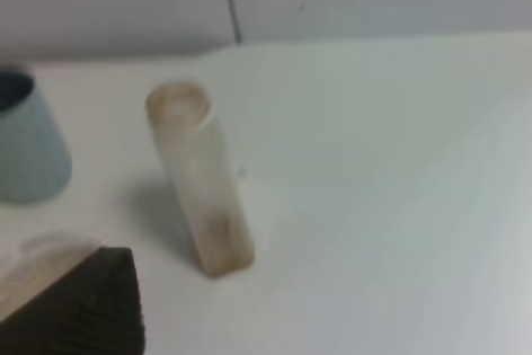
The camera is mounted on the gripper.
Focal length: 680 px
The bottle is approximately 3.9 centimeters in width.
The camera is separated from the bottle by 43.9 centimeters.
